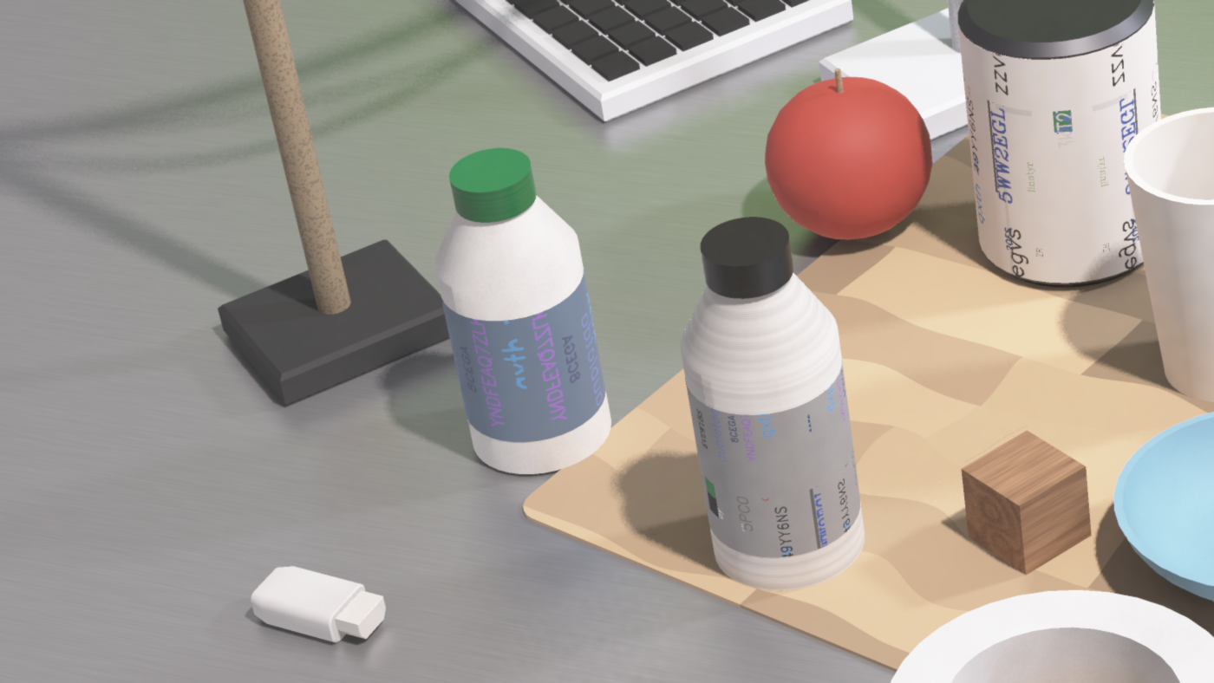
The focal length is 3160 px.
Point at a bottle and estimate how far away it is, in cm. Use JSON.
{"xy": [519, 320], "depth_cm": 114.5}
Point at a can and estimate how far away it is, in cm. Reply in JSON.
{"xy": [1057, 132], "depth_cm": 118.8}
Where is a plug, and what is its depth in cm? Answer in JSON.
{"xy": [317, 604], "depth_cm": 112.1}
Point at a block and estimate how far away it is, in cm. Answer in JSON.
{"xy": [1027, 502], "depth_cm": 107.8}
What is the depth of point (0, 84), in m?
1.51
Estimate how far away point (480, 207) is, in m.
1.13
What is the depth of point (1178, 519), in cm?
109.6
